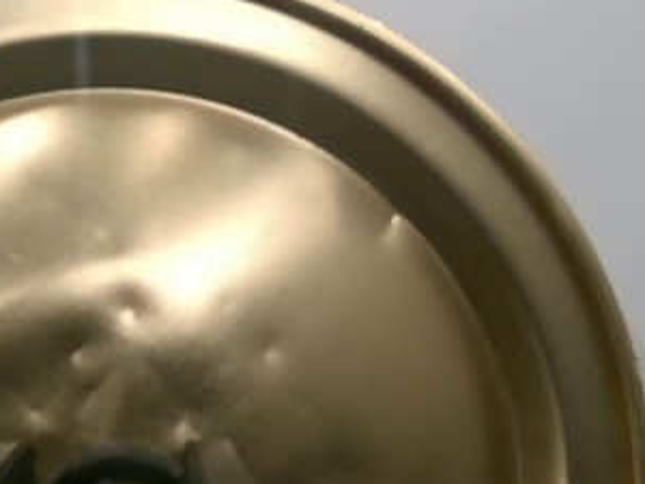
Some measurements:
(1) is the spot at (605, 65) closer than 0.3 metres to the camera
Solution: no
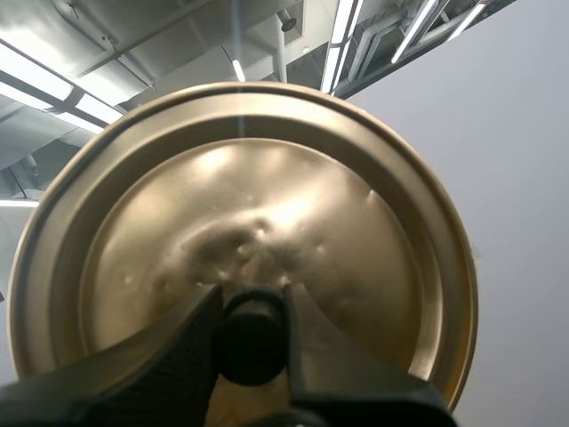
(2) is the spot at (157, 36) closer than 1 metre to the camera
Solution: no
